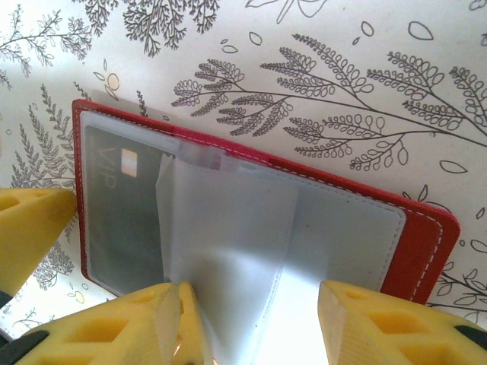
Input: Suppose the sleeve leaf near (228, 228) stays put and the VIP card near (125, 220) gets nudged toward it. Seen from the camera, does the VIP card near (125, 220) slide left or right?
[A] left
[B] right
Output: B
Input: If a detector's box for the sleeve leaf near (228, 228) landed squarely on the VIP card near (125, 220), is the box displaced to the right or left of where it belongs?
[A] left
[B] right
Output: A
